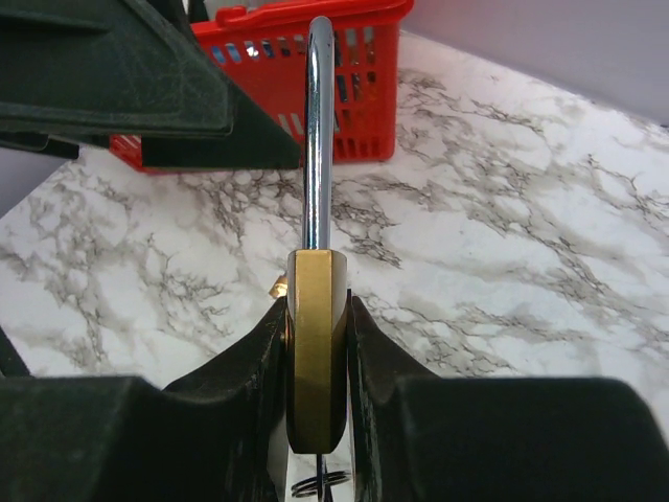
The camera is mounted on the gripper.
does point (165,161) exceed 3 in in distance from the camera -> Yes.
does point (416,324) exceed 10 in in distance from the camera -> Yes.
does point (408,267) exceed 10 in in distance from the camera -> Yes.
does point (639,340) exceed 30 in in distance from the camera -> No.
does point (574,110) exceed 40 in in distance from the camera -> No.
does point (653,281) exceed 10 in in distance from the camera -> Yes.
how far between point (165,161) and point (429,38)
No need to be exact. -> ~22 in.
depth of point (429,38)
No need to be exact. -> ~25 in.
